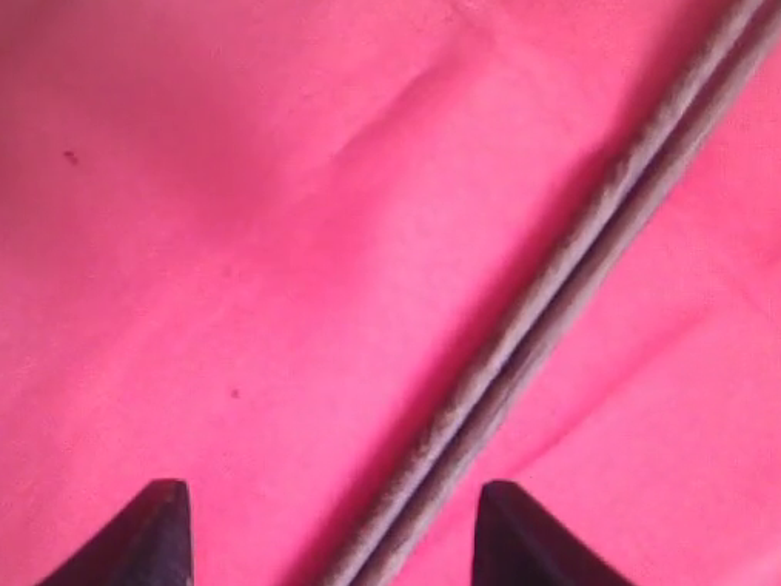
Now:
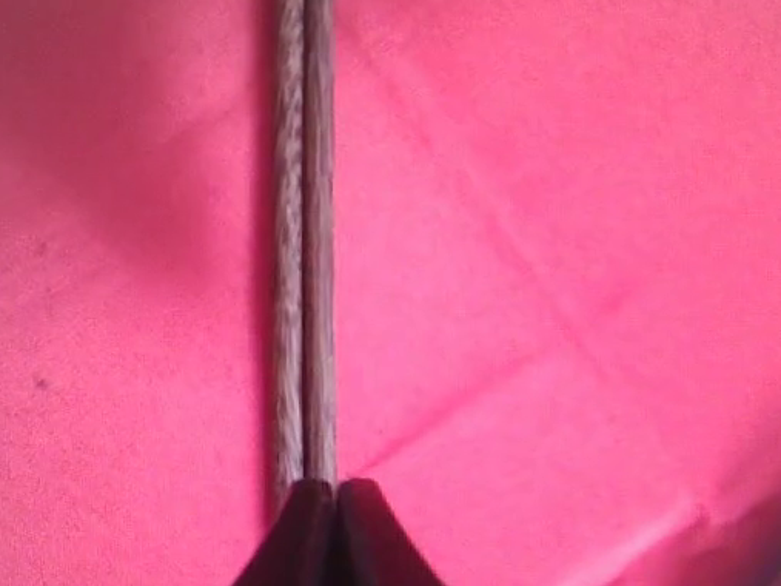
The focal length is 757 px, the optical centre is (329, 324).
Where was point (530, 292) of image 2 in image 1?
[688, 255]
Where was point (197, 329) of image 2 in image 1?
[367, 327]
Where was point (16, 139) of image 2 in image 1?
[200, 180]
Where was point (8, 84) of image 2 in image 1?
[191, 135]
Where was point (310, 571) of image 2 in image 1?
on the gripper
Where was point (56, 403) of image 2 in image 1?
[249, 408]
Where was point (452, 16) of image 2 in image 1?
[571, 10]
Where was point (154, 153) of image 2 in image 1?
[315, 174]
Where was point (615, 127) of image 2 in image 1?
[750, 85]
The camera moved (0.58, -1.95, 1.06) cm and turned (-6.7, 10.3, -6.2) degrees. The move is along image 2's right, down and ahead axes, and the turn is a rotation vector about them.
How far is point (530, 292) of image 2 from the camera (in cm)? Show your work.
Same point in image 1: (688, 255)
Lens distortion: small
With the camera's turn undone = (688, 255) rotated by (6.7, -10.3, 6.2) degrees = (546, 202)
Shift in y = 202 − 292 = -90 px
Pixels from centre = 202 − 324 = -122 px
Depth = (focal length × move down − pixels from centre × move ahead) ÷ shift = (757 × (-1.95) − (-122) × 1.06) ÷ (-90) = (-1476.15 − (-129.32)) ÷ (-90) = -1346.83 ÷ (-90) = 15.0 cm
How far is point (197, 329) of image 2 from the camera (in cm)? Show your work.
Same point in image 1: (367, 327)
Lens distortion: small
With the camera's turn undone = (367, 327) rotated by (6.7, -10.3, 6.2) degrees = (235, 234)
Shift in y = 234 − 329 = -95 px
Pixels from centre = 234 − 324 = -90 px
Depth = (focal length × move down − pixels from centre × move ahead) ÷ shift = (757 × (-1.95) − (-90) × 1.06) ÷ (-95) = (-1476.15 − (-95.4)) ÷ (-95) = -1380.75 ÷ (-95) = 14.5 cm
